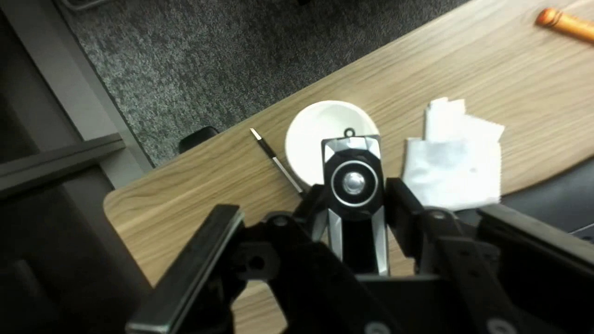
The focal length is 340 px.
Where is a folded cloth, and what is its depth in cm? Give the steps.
Location: (457, 167)
Opposite edges: (405, 149), (500, 160)
Apparent size = √((500 - 405)² + (160 - 149)²) = 96 px
True size ≈ 10.7 cm
Depth = focal length · true size / apparent size = 340 · 10.7 / 96 = 37.9 cm
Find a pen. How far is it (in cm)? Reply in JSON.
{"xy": [277, 163], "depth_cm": 44.4}
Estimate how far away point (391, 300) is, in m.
0.088
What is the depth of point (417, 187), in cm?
41.4
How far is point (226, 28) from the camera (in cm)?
114.7
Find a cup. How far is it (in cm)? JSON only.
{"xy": [310, 141], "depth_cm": 32.8}
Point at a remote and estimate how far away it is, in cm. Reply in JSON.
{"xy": [354, 183], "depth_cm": 16.5}
